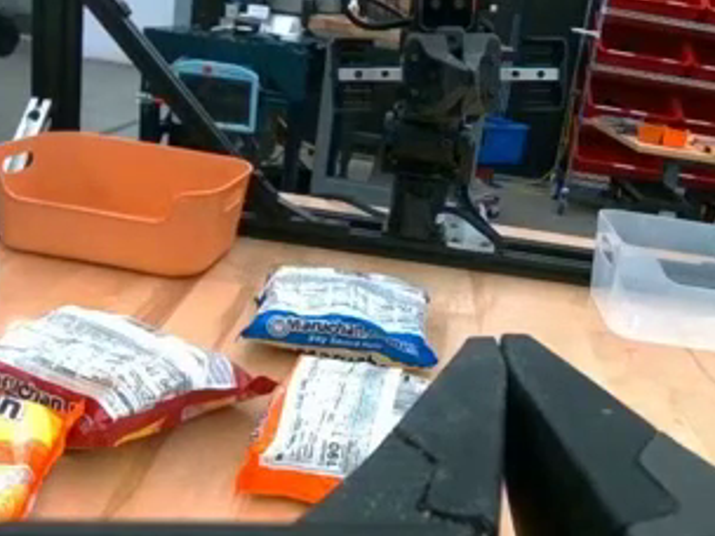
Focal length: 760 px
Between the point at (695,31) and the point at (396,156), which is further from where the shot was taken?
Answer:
The point at (695,31)
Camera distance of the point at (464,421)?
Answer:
Approximately 7.6 centimetres
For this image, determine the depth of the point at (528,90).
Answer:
Approximately 68.9 centimetres
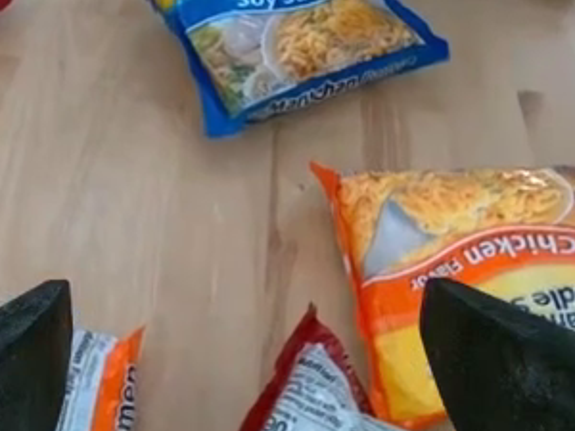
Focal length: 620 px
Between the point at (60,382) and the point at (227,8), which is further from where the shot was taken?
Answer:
The point at (227,8)
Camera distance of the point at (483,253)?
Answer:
Approximately 26.5 centimetres
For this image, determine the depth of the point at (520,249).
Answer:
Approximately 26.7 centimetres
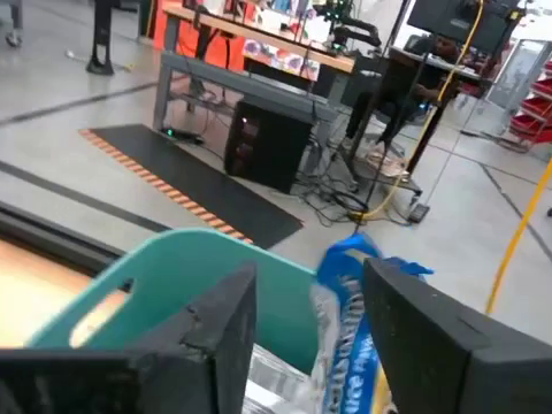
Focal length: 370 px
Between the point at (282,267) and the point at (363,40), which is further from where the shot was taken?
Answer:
The point at (363,40)
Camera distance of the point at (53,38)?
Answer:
Approximately 383.1 centimetres
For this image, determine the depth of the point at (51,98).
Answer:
Approximately 256.6 centimetres
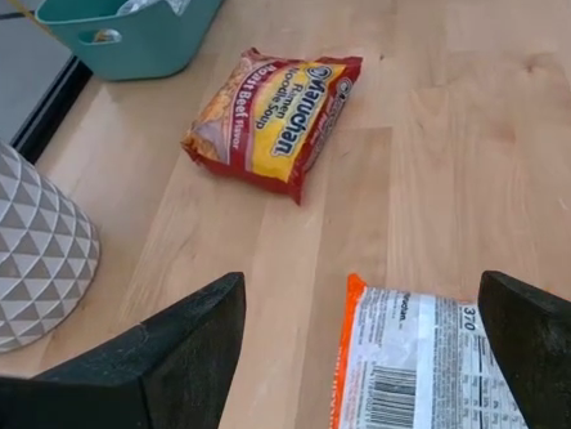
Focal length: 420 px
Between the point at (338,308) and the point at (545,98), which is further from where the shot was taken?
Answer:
The point at (545,98)
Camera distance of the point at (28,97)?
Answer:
Approximately 221.3 centimetres
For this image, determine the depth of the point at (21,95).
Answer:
Approximately 224.3 centimetres
